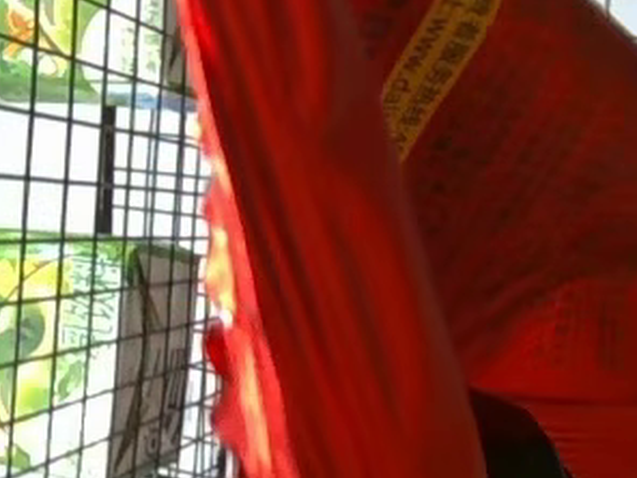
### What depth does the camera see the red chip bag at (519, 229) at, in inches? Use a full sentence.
Relative to the camera, the red chip bag at (519, 229) sits at a depth of 3.9 inches.

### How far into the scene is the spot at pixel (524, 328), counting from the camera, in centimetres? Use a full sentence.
The range from the camera to the spot at pixel (524, 328) is 10.7 centimetres.

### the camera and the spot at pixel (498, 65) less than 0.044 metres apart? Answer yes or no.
no

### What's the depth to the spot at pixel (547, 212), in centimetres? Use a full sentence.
The spot at pixel (547, 212) appears at a camera distance of 10.0 centimetres.

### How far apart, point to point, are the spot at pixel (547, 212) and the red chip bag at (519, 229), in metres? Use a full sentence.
The spot at pixel (547, 212) and the red chip bag at (519, 229) sit about 0.004 metres from each other.

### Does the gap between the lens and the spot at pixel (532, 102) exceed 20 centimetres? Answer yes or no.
no

